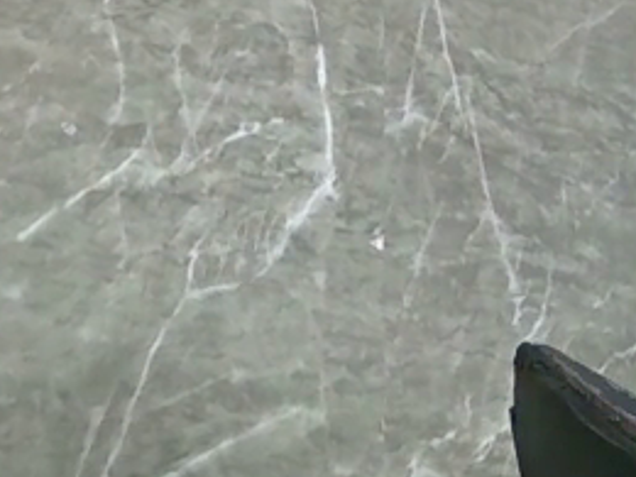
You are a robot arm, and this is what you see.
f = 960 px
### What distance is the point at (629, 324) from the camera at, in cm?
60.6

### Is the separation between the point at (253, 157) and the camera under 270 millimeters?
No

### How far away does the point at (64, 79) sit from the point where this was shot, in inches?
18.8

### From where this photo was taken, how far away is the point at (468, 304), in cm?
54.7

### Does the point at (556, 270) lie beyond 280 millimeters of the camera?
Yes

